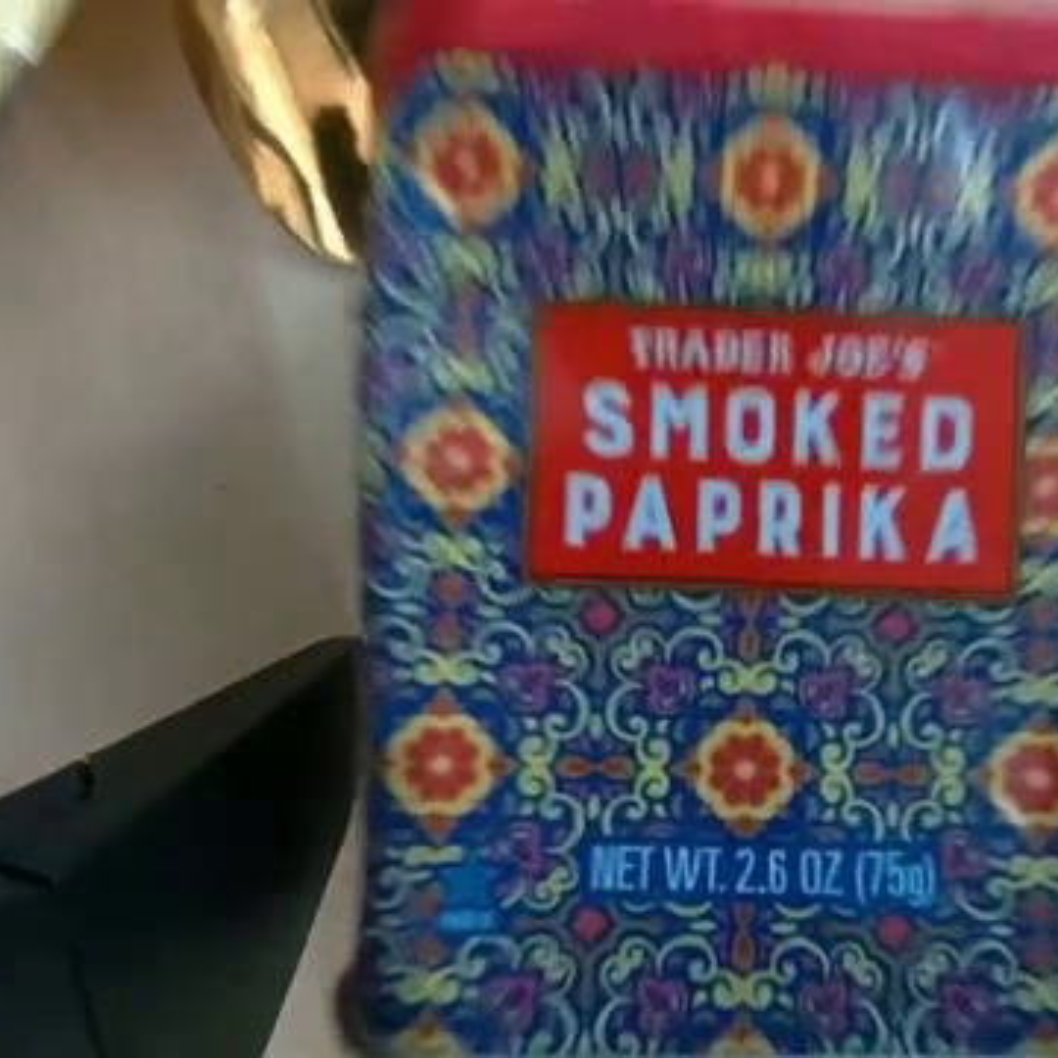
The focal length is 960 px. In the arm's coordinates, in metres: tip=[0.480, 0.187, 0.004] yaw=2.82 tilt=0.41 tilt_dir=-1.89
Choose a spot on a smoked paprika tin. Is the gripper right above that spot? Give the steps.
Smoked paprika tin: pixel (765, 504)
Going straight down, the gripper lands at: (739, 686)
Gap right in the picture ≈ -0.002 m
Gap up in the picture ≈ 0.017 m
Picture right, in the arm's axes = (cos(yaw), sin(yaw)) = (cos(2.82), sin(2.82)) = (-0.949, 0.316)
Picture up, in the arm's axes = (-sin(yaw), cos(yaw)) = (-0.316, -0.949)
Move = gap right · picture right + gap up · picture up = -0.002 · (-0.949, 0.316) + 0.017 · (-0.316, -0.949) = (-0.003, -0.017) m
Target = tip + move = (0.480, 0.187) + (-0.003, -0.017) = (0.477, 0.170) m
Distance to move = √((-0.003)² + (-0.017)²) = 0.017 m
Lined up (within 0.02 m)? 0.017 < 0.02, so yes
